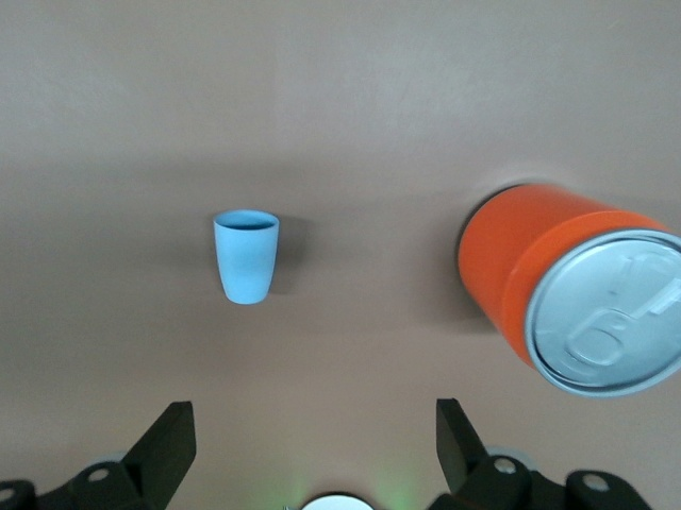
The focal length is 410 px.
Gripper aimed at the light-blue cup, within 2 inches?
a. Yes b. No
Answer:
b.
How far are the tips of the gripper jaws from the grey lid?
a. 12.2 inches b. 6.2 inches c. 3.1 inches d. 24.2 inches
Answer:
a.
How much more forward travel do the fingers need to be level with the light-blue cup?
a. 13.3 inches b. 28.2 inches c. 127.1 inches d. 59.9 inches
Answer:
a.
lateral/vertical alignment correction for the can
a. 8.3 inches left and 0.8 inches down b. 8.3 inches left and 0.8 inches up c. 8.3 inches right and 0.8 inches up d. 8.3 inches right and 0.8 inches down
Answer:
c.
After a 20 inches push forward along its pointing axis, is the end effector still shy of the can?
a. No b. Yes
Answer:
a.
